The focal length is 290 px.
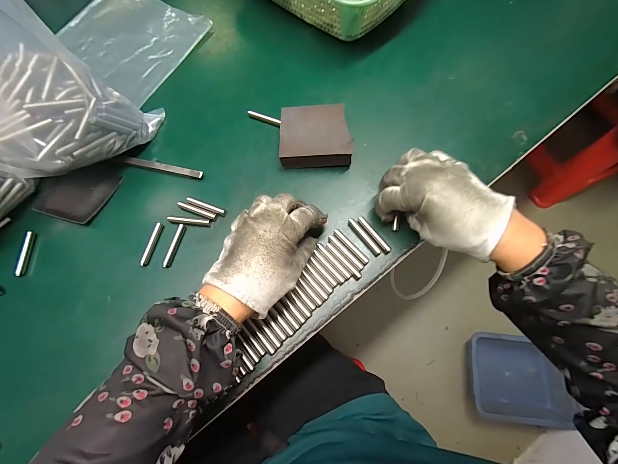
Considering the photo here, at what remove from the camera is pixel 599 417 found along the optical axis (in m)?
0.230

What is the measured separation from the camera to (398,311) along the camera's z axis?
1015 millimetres

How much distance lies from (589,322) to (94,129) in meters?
0.473

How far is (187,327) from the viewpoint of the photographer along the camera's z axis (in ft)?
0.648

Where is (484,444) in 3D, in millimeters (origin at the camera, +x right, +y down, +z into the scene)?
(550, 665, 905)

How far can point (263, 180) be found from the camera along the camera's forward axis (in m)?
0.340

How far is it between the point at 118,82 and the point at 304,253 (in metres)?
0.354

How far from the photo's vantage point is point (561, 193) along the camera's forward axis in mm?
1109

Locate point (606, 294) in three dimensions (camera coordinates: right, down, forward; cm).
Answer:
(22.4, 4.7, 21.6)

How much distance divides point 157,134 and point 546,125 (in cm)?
48.8

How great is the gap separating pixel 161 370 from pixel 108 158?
10.36 inches

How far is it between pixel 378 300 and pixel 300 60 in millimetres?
831

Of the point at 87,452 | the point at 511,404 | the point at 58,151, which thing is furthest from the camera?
the point at 511,404

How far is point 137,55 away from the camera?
41.2 centimetres

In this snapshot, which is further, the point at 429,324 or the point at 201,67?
the point at 429,324

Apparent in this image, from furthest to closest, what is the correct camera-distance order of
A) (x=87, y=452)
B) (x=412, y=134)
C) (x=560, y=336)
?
(x=412, y=134) > (x=560, y=336) > (x=87, y=452)

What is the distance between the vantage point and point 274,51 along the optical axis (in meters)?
0.411

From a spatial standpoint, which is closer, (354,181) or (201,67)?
(354,181)

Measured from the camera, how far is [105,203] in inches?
13.19

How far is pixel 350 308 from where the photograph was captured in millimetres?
1004

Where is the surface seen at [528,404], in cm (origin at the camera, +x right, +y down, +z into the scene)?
(68.0, 53.3, 89.2)

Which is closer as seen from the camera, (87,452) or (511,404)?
(87,452)

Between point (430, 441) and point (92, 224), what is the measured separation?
0.502 m
